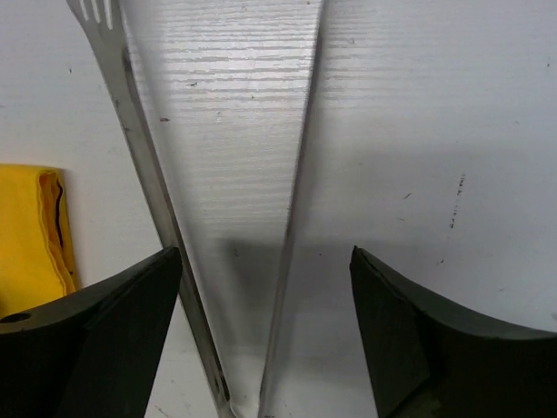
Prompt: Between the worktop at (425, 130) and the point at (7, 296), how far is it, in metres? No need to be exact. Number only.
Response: 0.23

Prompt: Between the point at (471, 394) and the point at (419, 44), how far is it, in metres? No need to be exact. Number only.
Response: 0.14

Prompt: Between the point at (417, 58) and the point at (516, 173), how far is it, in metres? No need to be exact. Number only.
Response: 0.07

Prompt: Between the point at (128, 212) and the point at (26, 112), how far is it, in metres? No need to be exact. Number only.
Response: 0.07

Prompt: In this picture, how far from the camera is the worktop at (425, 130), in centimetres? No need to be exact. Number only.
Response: 16

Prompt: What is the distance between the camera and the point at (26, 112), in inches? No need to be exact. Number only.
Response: 7

